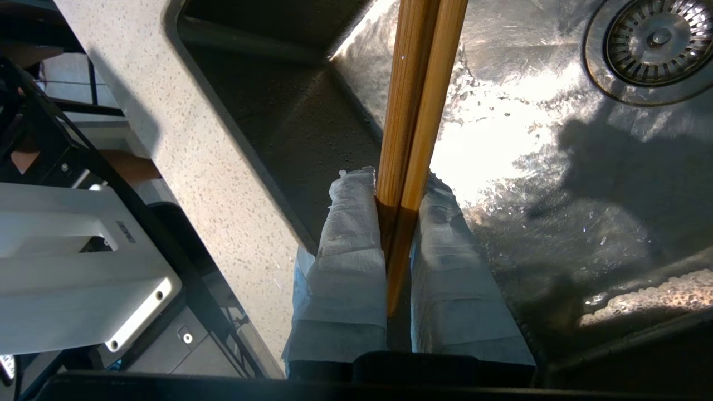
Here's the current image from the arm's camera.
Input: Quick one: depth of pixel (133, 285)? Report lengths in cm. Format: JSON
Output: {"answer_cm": 41.5}
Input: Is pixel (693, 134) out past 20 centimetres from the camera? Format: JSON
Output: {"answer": true}
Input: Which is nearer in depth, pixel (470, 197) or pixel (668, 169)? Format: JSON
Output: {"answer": "pixel (668, 169)"}
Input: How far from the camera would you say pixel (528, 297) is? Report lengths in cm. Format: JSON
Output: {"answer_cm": 41.0}
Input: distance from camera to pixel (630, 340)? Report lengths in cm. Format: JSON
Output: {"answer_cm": 36.2}
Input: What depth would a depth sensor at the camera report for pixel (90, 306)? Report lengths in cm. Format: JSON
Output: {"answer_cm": 38.3}
